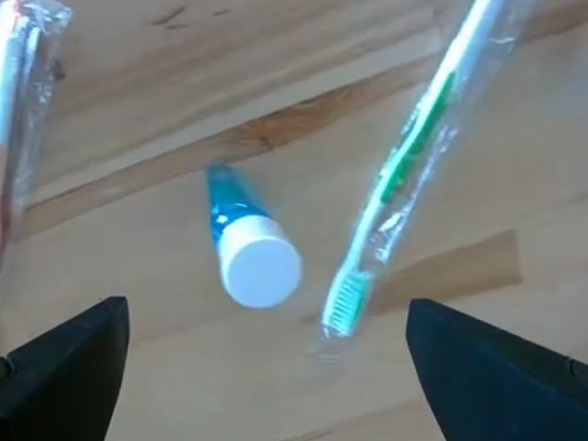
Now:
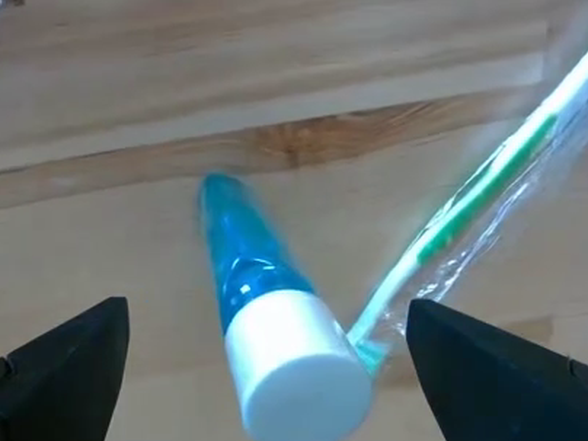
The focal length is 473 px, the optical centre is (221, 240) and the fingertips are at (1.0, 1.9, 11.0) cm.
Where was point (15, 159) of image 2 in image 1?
[77, 180]
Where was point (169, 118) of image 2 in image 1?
[174, 132]
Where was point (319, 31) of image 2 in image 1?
[265, 51]
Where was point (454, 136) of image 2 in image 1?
[381, 104]
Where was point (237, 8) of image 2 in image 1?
[204, 47]
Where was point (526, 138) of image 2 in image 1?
[436, 95]
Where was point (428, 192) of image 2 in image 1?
[374, 149]
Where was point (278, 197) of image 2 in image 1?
[262, 173]
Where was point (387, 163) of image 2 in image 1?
[337, 133]
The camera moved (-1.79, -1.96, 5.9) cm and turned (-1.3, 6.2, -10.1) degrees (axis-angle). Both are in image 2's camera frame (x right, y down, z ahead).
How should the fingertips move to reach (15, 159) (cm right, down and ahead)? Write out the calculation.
Same point in image 1: (77, 180)
Lens distortion: small
Without the rotation = (77, 180) rotated by (1.3, -6.2, 10.1) degrees = (33, 137)
Shift in y = 137 − 159 = -22 px
Pixels from centre = 137 − 240 = -103 px
Depth = (focal length × move down − pixels from centre × move ahead) / shift = (473 × (-1.96) − (-103) × 5.9) / (-22) = (-927.08 − (-607.7)) / (-22) = -319.38 / (-22) = 14.5 cm
Right of the camera = (x − centre x) × depth / focal length = (15 − 221) × 14.5 / 473 = -6.3 cm
Down from the camera = (y − centre y) × depth / focal length = (159 − 240) × 14.5 / 473 = -2.5 cm
From the fingertips = (right, down, depth) − fingertips = (-6.3, -2.5, 14.5) − (1.0, 1.9, 11.0) = (-7.3, -4.4, 3.5) cm
Between the fingers? no
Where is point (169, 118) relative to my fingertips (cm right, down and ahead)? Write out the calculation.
Same point in image 1: (174, 132)
Lens distortion: small
Without the rotation = (174, 132) rotated by (1.3, -6.2, 10.1) degrees = (143, 108)
Shift in x = 143 − 169 = -26 px
Pixels from centre = 143 − 221 = -78 px
Depth = (focal length × move right − pixels from centre × move ahead) / shift = (473 × (-1.79) − (-78) × 5.9) / (-26) = (-846.67 − (-460.2)) / (-26) = -386.47 / (-26) = 14.9 cm
Right of the camera = (x − centre x) × depth / focal length = (169 − 221) × 14.9 / 473 = -1.6 cm
Down from the camera = (y − centre y) × depth / focal length = (118 − 240) × 14.9 / 473 = -3.8 cm
From the fingertips = (right, down, depth) − fingertips = (-1.6, -3.8, 14.9) − (1.0, 1.9, 11.0) = (-2.6, -5.7, 3.9) cm
Between the fingers? no
